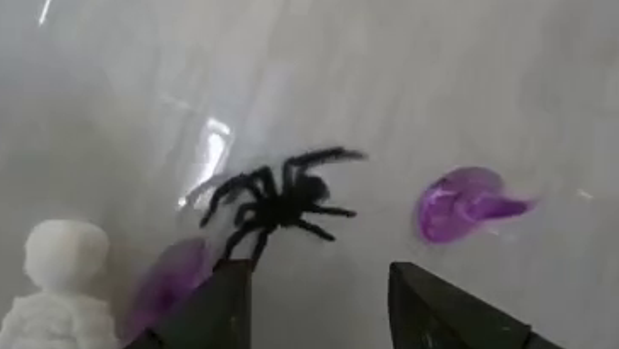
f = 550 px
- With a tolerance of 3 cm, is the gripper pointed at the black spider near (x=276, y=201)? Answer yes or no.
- yes
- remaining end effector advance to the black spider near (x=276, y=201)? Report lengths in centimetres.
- 1.0 cm from the fingertips.
